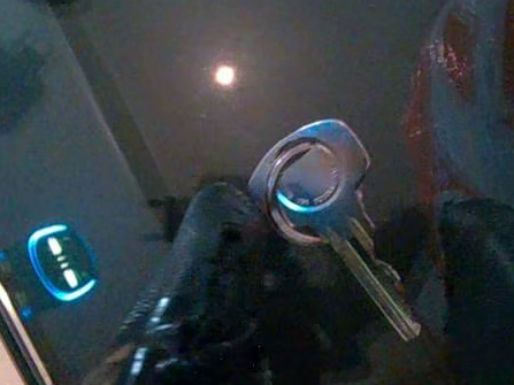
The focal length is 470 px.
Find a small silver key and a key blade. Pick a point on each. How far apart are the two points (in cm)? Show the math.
Small silver key: at (305, 183), depth: about 11.3 cm
Key blade: at (384, 297), depth: about 11.0 cm
Difference in the image plane: about 3.3 cm
Depth difference = 11.3 - 11.0 = 0.3 cm
Distance = sqrt(difference in the image plane^2 + depth difference^2) = sqrt(3.3^2 + 0.3^2) = 3.3 cm
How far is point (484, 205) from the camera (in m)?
0.086
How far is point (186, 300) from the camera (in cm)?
6.5
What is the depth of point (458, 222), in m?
0.088
